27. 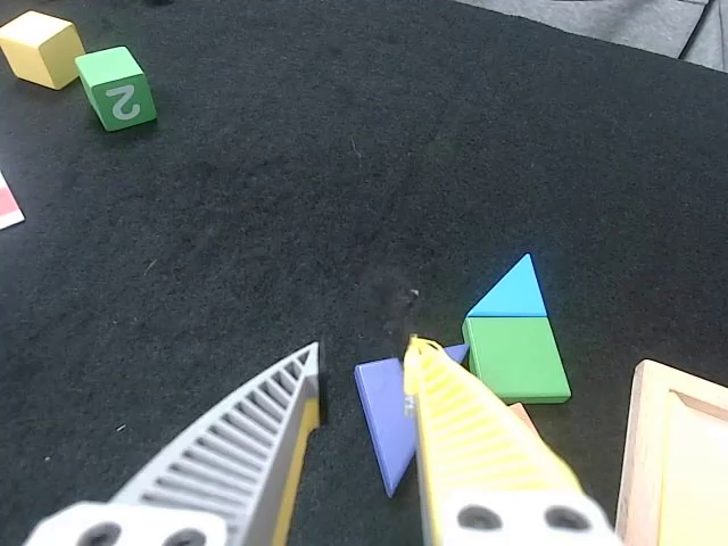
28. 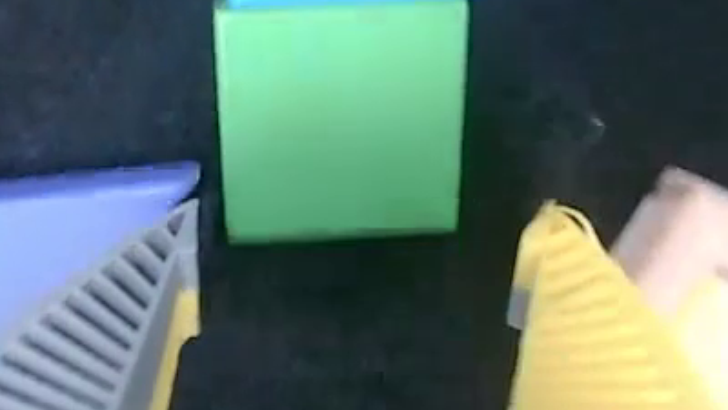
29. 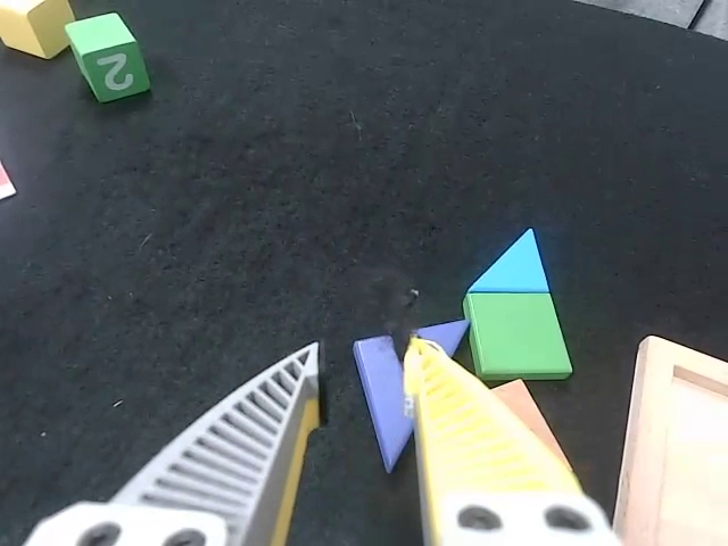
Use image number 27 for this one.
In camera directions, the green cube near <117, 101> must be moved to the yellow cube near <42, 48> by 0.041 m left, 0.029 m up and 0.005 m forward.
